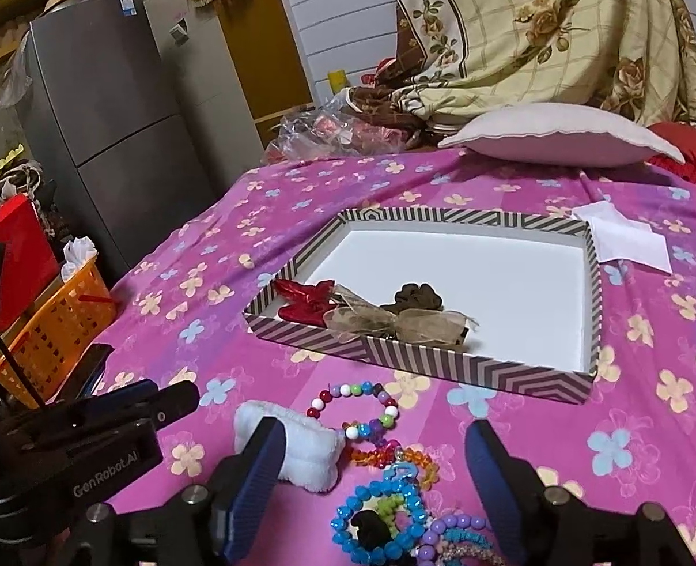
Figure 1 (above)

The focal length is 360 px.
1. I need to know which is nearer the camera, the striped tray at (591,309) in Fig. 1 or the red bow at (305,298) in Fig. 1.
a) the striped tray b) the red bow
a) the striped tray
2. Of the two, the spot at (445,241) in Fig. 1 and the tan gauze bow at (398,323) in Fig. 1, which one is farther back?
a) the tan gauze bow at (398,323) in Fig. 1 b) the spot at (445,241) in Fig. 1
b) the spot at (445,241) in Fig. 1
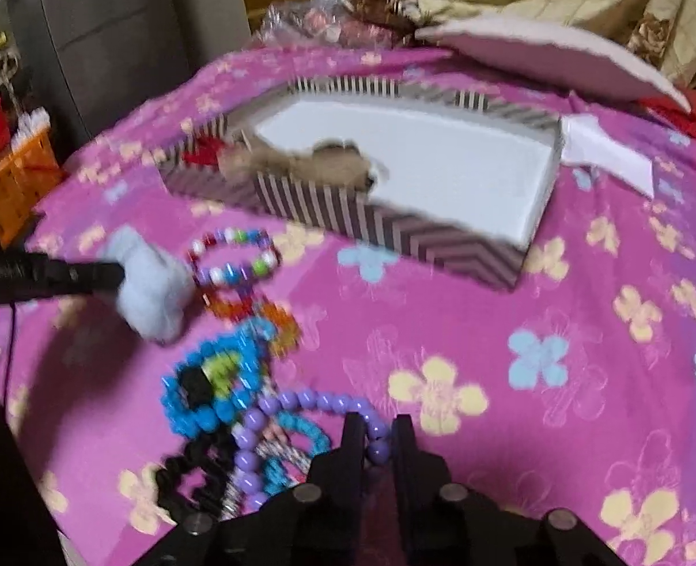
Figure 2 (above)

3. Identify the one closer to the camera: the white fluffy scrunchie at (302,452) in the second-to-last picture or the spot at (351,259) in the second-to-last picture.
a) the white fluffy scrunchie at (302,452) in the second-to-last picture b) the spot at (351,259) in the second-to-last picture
a) the white fluffy scrunchie at (302,452) in the second-to-last picture
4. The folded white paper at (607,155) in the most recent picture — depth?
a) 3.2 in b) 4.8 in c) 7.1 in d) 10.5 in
d) 10.5 in
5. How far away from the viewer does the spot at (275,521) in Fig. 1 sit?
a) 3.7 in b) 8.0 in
b) 8.0 in
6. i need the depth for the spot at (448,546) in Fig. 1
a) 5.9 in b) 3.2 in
a) 5.9 in
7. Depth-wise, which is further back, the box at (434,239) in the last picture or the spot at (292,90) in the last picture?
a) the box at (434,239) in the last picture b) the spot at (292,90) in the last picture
b) the spot at (292,90) in the last picture
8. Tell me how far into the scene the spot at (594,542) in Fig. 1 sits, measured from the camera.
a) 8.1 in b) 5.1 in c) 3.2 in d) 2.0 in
d) 2.0 in
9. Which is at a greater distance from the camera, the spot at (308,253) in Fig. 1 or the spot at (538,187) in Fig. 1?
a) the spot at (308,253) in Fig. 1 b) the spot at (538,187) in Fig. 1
b) the spot at (538,187) in Fig. 1
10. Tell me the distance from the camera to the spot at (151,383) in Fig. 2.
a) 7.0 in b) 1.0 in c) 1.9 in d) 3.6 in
a) 7.0 in
